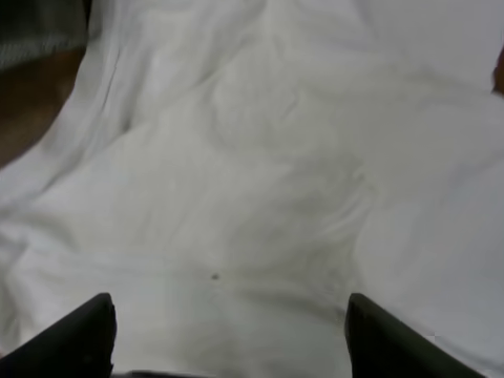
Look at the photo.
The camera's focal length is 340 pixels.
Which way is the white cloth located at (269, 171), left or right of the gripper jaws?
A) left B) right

B)

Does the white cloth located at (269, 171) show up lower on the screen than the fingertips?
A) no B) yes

A)

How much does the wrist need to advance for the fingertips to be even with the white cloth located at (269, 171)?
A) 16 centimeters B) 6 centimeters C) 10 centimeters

A)

